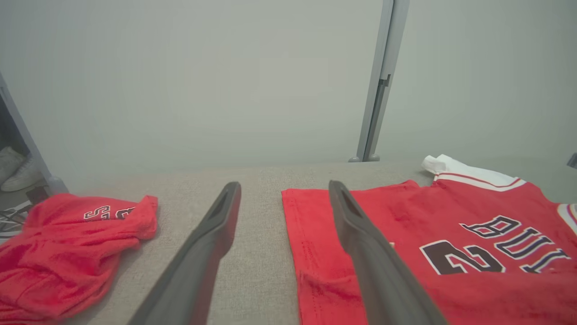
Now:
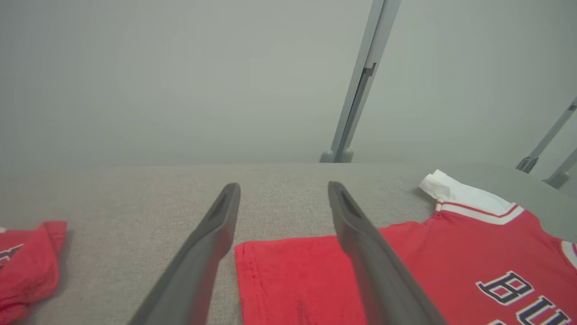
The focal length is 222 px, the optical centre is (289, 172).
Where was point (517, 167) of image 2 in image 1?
[568, 162]
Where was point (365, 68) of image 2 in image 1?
[381, 80]
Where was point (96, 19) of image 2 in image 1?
[165, 66]
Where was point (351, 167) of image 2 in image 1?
[367, 162]
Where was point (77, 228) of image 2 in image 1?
[163, 204]
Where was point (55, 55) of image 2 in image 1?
[137, 94]
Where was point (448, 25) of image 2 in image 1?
[457, 32]
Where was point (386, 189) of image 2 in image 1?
[396, 177]
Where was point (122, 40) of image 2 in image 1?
[184, 79]
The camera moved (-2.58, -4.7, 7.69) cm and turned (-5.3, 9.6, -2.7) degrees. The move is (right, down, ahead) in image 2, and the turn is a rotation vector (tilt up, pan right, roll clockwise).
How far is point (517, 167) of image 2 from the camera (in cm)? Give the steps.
Match in image 1: (568, 162)
Lens distortion: too large to triangulate
Estimated depth ≈ 100.1 cm
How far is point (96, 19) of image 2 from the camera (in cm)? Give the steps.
Match in image 1: (165, 66)
Lens distortion: too large to triangulate
Estimated depth ≈ 38.1 cm
